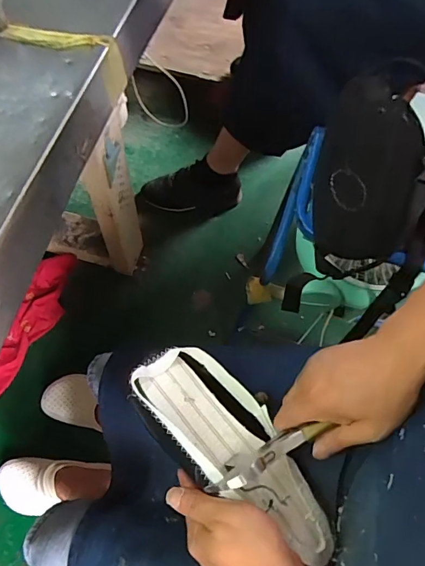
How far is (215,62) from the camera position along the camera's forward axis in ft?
4.466

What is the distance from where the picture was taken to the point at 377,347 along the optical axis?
1.143ft

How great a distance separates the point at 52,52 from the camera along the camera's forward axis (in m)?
0.447

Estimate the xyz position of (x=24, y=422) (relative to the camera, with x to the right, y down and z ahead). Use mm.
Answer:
(-425, 317, 926)

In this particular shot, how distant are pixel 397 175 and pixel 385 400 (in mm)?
376

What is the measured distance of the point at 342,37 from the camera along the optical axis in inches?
33.27

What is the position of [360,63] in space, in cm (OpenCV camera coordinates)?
(27.1, -39.8, 87.0)

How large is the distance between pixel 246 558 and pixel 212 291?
83.7 cm

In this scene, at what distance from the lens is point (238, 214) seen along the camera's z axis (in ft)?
4.010

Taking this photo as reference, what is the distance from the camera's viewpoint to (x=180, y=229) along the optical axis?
47.99 inches

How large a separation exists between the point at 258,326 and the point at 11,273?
781 mm

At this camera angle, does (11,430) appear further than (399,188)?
Yes

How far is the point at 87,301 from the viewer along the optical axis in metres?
1.075

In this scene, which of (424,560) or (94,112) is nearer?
(424,560)

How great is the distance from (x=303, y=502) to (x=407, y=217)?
0.398 meters

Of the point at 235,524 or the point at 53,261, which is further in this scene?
the point at 53,261

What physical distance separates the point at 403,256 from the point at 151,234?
2.431 ft

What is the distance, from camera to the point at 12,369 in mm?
983

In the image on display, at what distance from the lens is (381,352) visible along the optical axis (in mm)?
343

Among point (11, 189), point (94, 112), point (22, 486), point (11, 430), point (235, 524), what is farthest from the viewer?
point (11, 430)

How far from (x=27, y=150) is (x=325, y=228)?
38.7cm

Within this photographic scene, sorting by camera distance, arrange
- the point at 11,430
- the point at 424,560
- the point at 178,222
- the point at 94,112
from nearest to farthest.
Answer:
the point at 424,560 → the point at 94,112 → the point at 11,430 → the point at 178,222

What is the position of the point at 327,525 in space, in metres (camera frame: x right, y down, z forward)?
(0.108, 0.227, 0.383)
